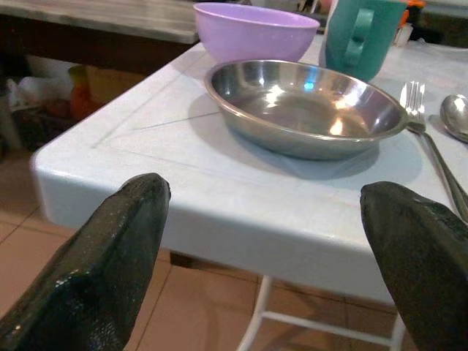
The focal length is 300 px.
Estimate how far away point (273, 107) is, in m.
0.280
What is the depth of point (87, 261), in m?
0.058
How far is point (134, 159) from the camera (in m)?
0.193
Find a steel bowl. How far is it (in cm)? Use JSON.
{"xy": [307, 109], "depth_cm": 28.4}
